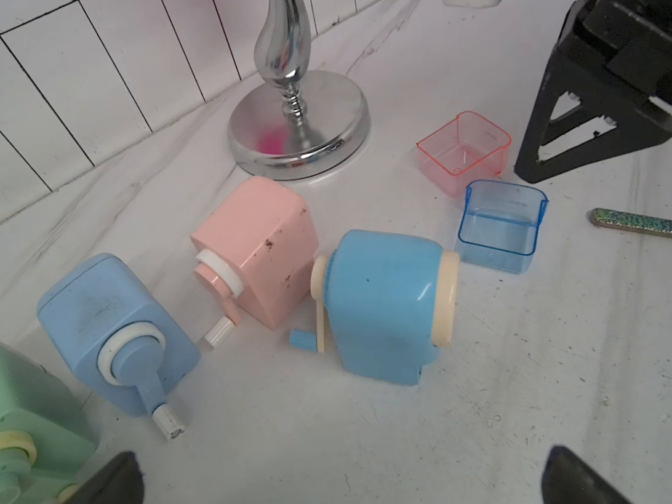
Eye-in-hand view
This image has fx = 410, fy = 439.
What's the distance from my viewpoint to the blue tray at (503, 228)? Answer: Depth: 0.313 m.
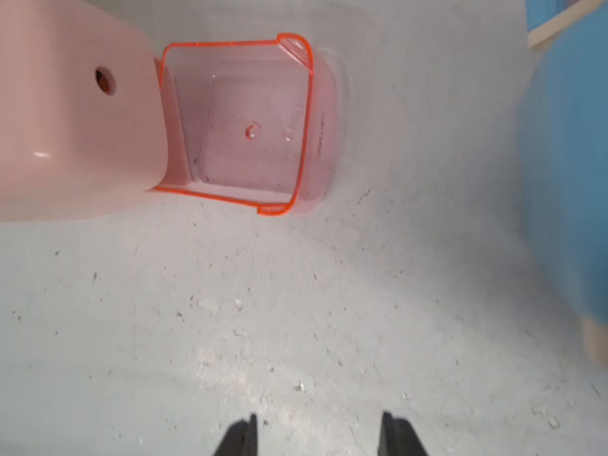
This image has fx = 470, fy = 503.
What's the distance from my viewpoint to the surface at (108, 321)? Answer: Depth: 0.210 m.
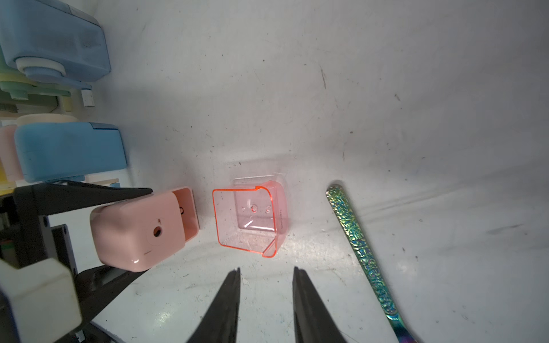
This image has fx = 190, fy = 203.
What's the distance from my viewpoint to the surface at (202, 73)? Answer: Depth: 0.196 m.
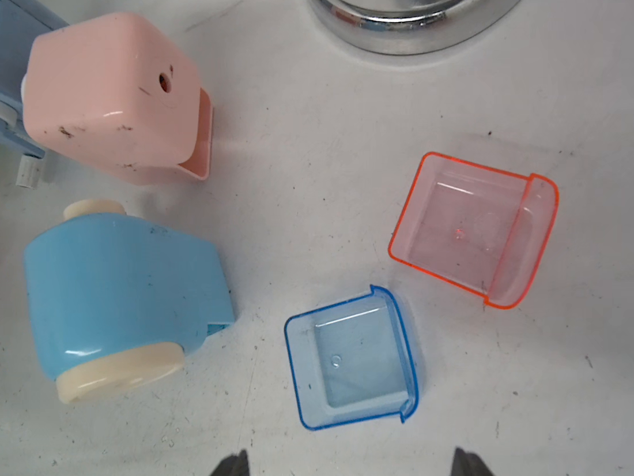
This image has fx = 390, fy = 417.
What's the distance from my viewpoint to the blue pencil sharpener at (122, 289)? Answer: Depth: 0.164 m.
